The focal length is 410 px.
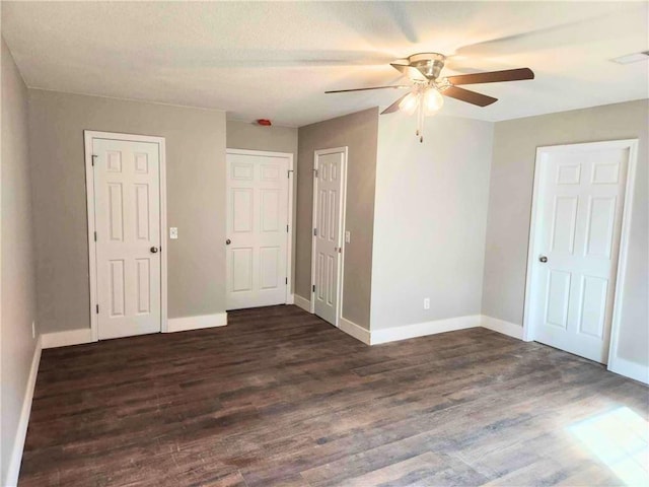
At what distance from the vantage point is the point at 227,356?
4.02 m

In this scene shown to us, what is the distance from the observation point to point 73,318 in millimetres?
4188

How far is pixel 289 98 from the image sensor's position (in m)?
3.90

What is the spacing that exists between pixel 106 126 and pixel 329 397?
3.36 m

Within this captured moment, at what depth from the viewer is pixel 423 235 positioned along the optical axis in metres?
4.66

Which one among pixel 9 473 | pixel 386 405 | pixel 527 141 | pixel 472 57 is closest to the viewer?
pixel 9 473

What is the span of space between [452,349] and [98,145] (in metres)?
4.17

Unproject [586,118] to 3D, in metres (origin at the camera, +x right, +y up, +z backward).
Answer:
(2.56, 1.22, -4.05)

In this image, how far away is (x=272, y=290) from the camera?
5.88 meters

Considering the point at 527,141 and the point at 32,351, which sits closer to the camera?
the point at 32,351

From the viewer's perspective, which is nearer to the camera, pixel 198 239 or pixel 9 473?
pixel 9 473

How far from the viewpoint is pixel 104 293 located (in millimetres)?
4312

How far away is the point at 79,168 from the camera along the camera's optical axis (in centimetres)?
407

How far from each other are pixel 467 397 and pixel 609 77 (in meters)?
2.64

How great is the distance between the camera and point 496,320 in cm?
503

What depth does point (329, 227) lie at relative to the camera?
16.8 ft

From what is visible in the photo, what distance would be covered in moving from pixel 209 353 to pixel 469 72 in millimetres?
3362

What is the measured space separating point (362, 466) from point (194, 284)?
298 centimetres

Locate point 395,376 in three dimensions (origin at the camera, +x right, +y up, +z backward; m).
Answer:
(0.63, -1.18, -3.68)

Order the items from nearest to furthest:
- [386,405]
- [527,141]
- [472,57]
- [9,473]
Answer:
[9,473], [472,57], [386,405], [527,141]

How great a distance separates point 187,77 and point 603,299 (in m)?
4.29

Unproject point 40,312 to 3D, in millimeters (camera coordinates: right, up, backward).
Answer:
(-2749, -671, -4008)

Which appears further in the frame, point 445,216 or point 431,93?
point 445,216
